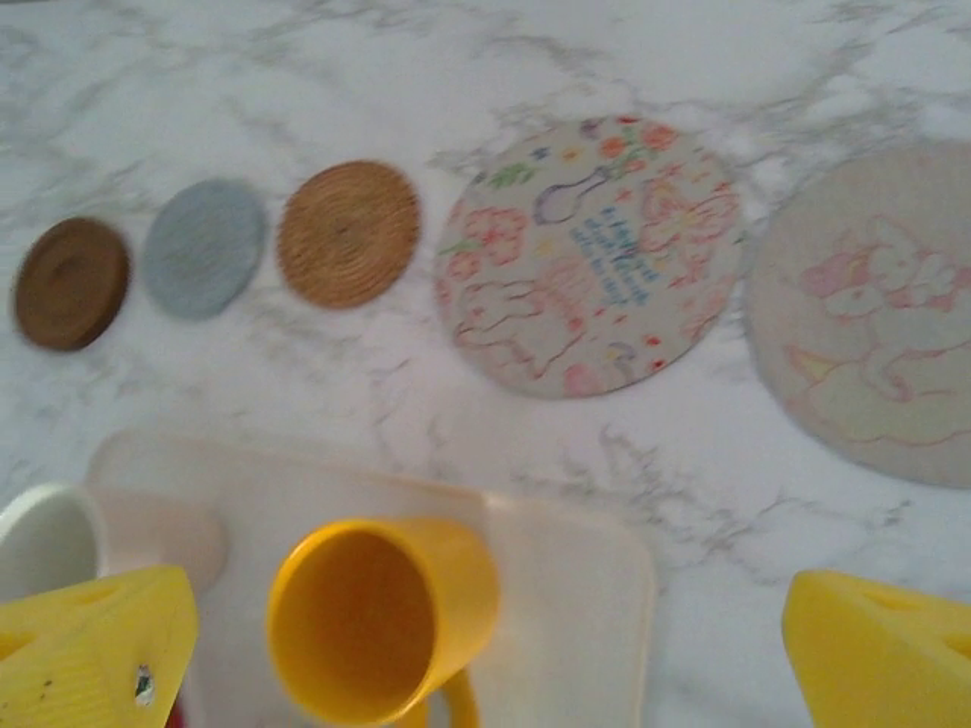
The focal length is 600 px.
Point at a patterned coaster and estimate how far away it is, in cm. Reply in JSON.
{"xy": [592, 251], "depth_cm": 35.3}
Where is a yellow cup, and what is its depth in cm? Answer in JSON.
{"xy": [383, 613], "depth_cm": 32.7}
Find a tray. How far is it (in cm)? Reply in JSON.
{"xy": [565, 663], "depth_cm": 30.5}
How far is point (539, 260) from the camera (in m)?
0.362
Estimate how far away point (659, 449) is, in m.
0.318
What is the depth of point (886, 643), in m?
0.071
